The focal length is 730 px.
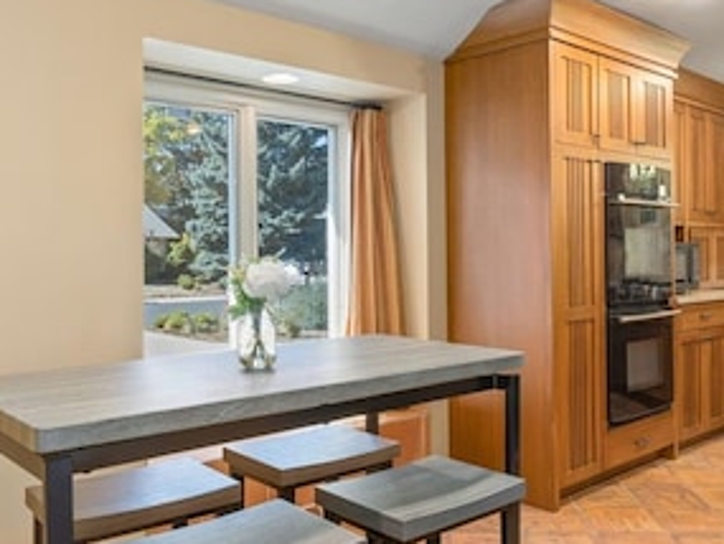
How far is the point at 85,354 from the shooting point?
2.62m

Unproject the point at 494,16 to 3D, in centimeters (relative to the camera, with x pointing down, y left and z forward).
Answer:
(-124, -64, 346)

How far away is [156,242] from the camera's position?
3.26 metres

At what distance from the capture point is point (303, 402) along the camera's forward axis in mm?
1588

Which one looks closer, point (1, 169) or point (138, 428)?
point (138, 428)

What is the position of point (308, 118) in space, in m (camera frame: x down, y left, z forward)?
(-0.80, 0.27, 3.75)

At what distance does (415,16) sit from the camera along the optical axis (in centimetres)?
338

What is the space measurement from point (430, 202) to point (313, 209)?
62 cm

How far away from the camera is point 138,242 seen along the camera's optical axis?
276 cm

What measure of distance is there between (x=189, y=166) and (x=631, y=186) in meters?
2.23

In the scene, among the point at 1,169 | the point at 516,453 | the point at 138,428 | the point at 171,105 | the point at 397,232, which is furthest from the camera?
the point at 397,232

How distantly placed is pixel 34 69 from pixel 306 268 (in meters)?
1.73

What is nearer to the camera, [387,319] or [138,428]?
[138,428]

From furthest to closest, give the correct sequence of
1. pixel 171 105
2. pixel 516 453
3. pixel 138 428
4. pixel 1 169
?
1. pixel 171 105
2. pixel 1 169
3. pixel 516 453
4. pixel 138 428

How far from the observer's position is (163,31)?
110 inches

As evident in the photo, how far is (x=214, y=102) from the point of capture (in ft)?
11.2

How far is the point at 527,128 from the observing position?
3427 millimetres

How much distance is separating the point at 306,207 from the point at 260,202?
0.96 feet

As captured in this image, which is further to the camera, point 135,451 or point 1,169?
point 1,169

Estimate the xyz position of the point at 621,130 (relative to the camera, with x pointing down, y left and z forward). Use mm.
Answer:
(-738, -1355, 3719)

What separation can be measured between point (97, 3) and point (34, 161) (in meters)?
0.62

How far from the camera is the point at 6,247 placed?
8.01 ft

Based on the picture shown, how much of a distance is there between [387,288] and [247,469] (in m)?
1.78
